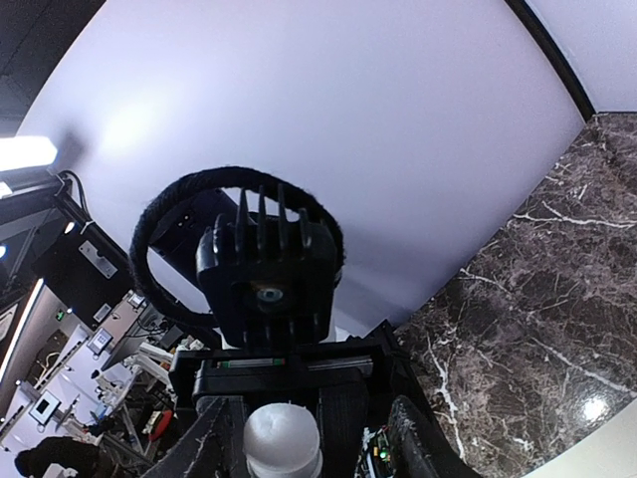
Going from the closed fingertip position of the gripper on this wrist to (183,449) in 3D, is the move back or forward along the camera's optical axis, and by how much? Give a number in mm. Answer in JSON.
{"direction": "back", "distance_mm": 30}

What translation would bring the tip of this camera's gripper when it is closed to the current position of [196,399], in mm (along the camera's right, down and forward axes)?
(-46, 13, 31)

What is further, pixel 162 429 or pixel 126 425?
pixel 126 425

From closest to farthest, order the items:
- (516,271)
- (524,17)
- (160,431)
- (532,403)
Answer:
(532,403) < (516,271) < (524,17) < (160,431)

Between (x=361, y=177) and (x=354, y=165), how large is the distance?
1.05 inches

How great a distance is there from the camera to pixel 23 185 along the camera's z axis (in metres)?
0.458

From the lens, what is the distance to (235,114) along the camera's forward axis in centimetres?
59.3

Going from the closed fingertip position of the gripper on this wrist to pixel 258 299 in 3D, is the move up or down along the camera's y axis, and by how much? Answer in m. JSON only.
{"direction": "up", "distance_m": 0.035}

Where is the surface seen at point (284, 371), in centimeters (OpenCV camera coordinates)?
(-1.0, 5.5, 13.4)

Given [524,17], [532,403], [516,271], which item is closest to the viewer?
[532,403]

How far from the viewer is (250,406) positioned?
0.411ft

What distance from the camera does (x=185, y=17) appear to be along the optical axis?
53.4 cm

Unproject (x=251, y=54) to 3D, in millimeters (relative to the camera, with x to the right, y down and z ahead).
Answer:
(-107, -344, 565)

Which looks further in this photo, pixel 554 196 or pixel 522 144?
pixel 522 144

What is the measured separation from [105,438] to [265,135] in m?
3.120

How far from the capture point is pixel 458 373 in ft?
1.512

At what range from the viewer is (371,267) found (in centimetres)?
68.5

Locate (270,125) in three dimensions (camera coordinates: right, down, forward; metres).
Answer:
(-0.072, -0.210, 0.603)

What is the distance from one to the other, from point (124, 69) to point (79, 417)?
3.300m

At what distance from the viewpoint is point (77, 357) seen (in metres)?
3.111

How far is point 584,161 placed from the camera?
51.8cm

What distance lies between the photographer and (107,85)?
0.556 m

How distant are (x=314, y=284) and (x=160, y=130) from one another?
24.26 inches

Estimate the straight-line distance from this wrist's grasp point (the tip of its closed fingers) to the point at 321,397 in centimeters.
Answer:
3.3

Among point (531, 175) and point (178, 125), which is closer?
point (178, 125)

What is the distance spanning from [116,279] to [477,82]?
0.948 meters

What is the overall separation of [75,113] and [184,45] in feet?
0.896
